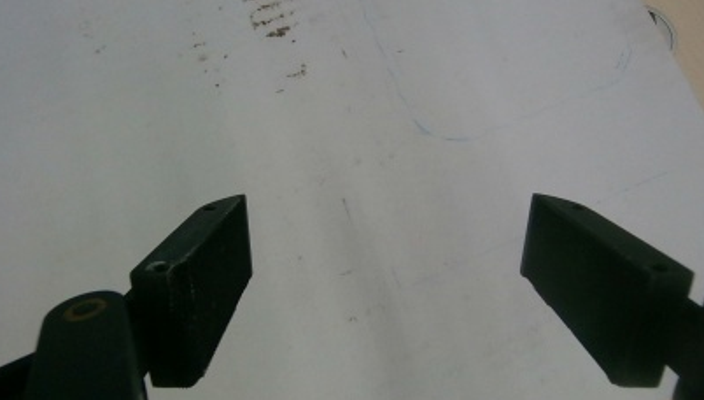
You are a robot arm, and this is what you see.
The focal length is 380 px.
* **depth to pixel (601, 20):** 27.7 centimeters
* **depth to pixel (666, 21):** 30.2 centimeters
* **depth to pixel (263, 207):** 23.9 centimeters
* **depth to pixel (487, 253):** 24.2 centimeters
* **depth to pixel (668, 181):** 25.8 centimeters
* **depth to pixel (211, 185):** 23.9 centimeters
